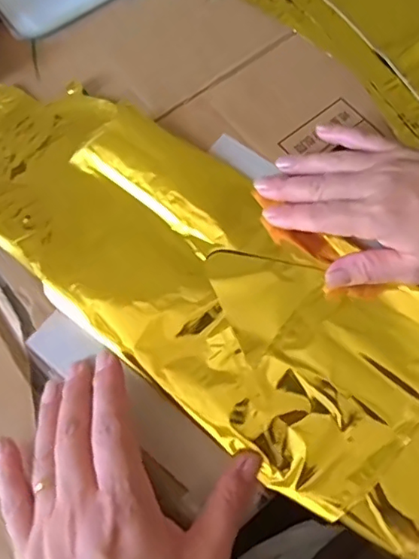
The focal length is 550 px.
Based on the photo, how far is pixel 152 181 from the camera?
386 millimetres

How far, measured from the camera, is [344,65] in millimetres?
409

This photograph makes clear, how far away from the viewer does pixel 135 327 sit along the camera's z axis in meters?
0.344

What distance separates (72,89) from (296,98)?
17.5 centimetres

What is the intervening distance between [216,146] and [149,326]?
141mm

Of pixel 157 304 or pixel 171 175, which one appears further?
pixel 171 175

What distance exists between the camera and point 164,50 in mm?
435

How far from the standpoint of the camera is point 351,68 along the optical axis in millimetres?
407

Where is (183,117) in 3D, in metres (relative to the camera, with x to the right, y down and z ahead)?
(-0.020, -0.123, 0.409)

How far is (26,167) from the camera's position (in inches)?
15.94

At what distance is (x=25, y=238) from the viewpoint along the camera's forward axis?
38.2cm

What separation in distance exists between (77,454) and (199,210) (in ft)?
0.532

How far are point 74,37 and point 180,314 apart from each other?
26.9 cm

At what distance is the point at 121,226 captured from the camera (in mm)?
379

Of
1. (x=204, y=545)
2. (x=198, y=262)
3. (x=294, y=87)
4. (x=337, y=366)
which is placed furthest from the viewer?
(x=294, y=87)

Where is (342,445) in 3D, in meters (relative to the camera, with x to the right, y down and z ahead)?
(0.076, 0.092, 0.318)

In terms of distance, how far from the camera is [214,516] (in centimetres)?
29.4

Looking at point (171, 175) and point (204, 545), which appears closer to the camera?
point (204, 545)

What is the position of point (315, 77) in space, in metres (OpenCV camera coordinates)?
(0.083, -0.160, 0.409)

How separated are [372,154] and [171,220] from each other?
0.142 metres

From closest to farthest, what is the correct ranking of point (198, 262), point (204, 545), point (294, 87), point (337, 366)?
1. point (204, 545)
2. point (337, 366)
3. point (198, 262)
4. point (294, 87)

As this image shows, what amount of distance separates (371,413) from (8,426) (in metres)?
0.209

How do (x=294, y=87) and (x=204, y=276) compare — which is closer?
(x=204, y=276)
